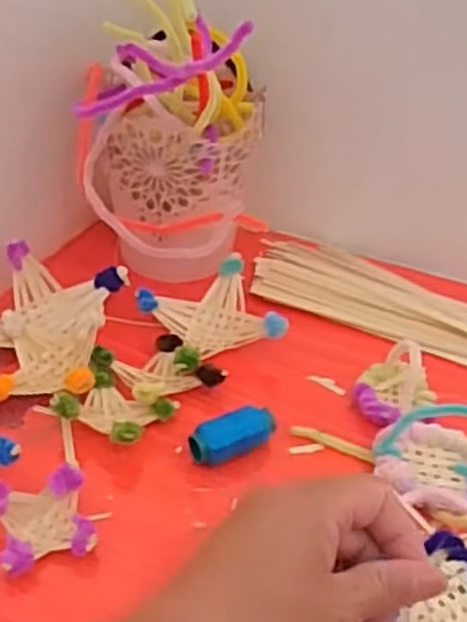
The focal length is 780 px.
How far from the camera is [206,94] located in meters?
0.533

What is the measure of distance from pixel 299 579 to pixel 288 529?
0.019 meters

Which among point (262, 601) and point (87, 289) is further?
point (87, 289)

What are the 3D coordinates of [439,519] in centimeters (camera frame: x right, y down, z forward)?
(12.0, 12.2, 45.6)

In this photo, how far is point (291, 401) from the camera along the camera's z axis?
532 millimetres

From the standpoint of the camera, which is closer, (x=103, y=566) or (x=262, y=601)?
(x=262, y=601)

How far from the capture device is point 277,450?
500mm

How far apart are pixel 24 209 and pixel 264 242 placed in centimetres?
20.4

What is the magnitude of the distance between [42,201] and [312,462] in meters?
0.301

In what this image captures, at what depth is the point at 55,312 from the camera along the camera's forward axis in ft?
1.887

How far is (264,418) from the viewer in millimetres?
493

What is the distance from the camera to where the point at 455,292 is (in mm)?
646

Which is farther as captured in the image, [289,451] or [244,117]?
[244,117]

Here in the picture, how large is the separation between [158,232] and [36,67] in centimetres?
15.8

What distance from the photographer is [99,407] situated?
1.663 ft

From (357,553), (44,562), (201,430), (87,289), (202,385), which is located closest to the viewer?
(357,553)

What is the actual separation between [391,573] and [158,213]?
1.120 feet

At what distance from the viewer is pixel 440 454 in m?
0.493

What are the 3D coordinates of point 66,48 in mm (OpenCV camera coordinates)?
(-130, -203, 621)

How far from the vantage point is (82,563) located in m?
0.426

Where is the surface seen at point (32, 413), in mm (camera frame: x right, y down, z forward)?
(-132, 68, 504)

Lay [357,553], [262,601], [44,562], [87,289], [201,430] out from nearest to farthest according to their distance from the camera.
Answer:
1. [262,601]
2. [357,553]
3. [44,562]
4. [201,430]
5. [87,289]

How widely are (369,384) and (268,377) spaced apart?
0.069 meters
